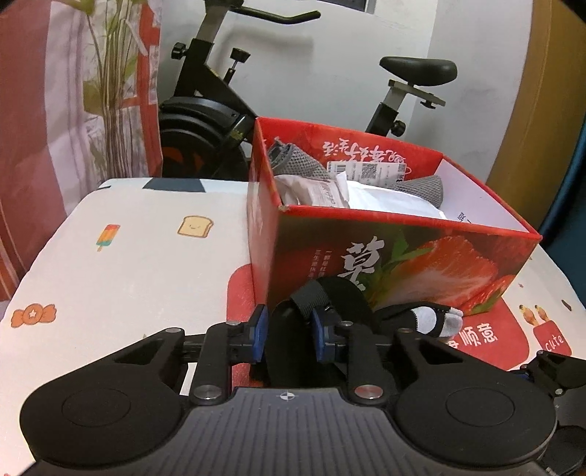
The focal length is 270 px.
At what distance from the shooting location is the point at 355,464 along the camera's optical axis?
0.123 feet

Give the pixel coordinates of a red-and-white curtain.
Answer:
[37, 110]

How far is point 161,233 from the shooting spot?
316 millimetres

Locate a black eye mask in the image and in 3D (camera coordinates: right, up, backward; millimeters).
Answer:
[289,330], at (1, -49, -156)

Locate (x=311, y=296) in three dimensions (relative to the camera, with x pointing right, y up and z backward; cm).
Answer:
(1.4, -3.0, -16.5)

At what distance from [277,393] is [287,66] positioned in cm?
108.0

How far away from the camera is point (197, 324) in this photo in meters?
0.227

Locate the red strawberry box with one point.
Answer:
(403, 227)

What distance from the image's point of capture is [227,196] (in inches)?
16.02

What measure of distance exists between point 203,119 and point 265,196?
64.7 cm

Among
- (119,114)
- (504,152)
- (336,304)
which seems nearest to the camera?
(336,304)

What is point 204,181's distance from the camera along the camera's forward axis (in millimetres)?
454

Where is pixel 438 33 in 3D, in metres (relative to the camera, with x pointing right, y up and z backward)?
(0.605, 0.860, -0.725)

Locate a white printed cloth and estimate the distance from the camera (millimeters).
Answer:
(128, 264), 266 millimeters

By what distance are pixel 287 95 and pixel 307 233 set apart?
96.8 cm

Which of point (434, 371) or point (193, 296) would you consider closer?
point (434, 371)

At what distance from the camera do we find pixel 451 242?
0.611 ft

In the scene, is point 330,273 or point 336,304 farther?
point 330,273

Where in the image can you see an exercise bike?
[205, 121]

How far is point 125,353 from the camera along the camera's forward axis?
0.245 feet

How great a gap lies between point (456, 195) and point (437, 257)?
8.94 inches

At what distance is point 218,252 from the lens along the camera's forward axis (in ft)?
1.009
